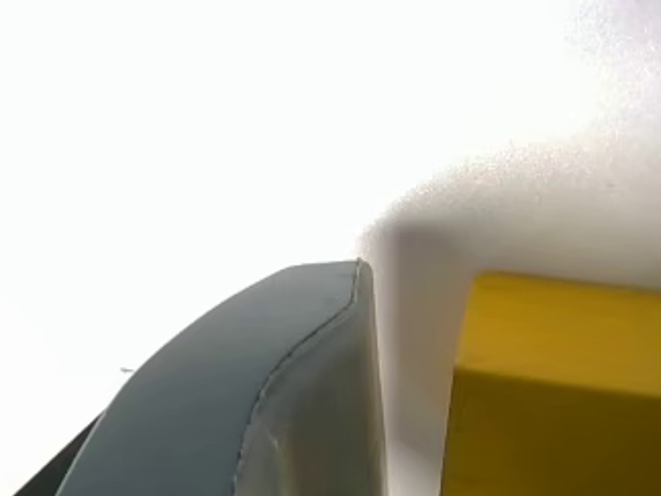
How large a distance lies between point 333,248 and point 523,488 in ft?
0.206

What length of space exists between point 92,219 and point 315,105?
5.7 centimetres

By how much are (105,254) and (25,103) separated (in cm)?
3.5

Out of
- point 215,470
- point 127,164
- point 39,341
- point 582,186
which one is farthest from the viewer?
point 39,341

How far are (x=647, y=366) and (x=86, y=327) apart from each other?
0.125 m

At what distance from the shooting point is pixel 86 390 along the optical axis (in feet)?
0.640

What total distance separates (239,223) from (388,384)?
0.048 m

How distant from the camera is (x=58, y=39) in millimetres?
163

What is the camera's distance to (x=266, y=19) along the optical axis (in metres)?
0.151

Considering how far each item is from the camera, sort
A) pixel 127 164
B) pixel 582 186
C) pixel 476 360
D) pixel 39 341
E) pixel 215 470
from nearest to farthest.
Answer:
pixel 215 470, pixel 476 360, pixel 582 186, pixel 127 164, pixel 39 341

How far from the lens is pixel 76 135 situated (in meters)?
0.169

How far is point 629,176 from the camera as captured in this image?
0.145 metres

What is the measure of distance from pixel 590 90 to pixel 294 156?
56 mm

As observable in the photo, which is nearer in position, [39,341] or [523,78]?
[523,78]

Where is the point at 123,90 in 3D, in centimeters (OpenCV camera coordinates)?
(-4.1, -3.0, 16.3)

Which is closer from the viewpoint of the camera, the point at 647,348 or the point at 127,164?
the point at 647,348

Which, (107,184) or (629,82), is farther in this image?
(107,184)

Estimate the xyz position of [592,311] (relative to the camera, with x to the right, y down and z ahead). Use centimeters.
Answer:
(4.7, 1.1, 14.2)

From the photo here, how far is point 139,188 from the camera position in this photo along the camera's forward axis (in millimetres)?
170

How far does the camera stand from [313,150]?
0.158 meters

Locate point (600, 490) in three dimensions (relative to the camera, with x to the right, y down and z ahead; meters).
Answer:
(0.044, 0.039, 0.123)

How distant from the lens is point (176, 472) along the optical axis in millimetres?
80

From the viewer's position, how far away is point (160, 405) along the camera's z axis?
0.297ft
